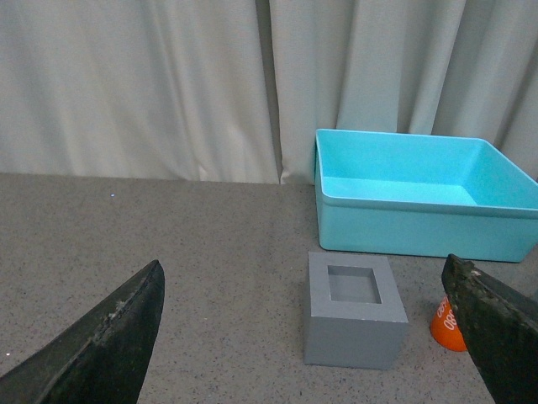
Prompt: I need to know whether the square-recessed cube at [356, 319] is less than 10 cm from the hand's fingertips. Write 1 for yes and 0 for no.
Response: 0

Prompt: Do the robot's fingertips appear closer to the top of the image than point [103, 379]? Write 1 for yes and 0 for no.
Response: 1

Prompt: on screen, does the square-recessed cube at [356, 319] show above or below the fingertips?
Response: below

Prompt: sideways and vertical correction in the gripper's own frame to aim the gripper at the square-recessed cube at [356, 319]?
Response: right: 7.2 cm; down: 17.9 cm

